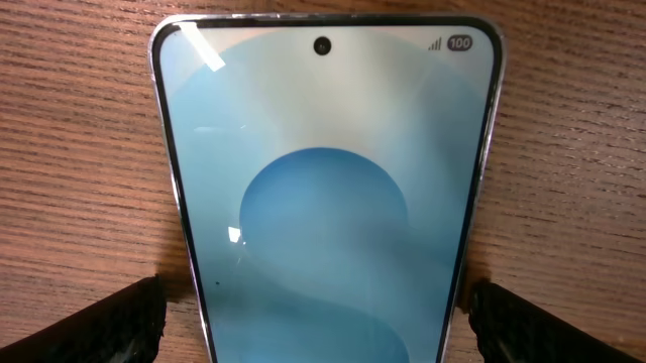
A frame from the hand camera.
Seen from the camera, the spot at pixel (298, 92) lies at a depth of 71 millimetres.
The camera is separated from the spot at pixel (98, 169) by 84 millimetres.
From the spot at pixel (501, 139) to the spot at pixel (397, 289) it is 48 millimetres.
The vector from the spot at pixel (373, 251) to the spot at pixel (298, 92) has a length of 45 millimetres.
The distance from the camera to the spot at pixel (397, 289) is 91 millimetres.
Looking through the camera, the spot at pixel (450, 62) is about 68 millimetres away.
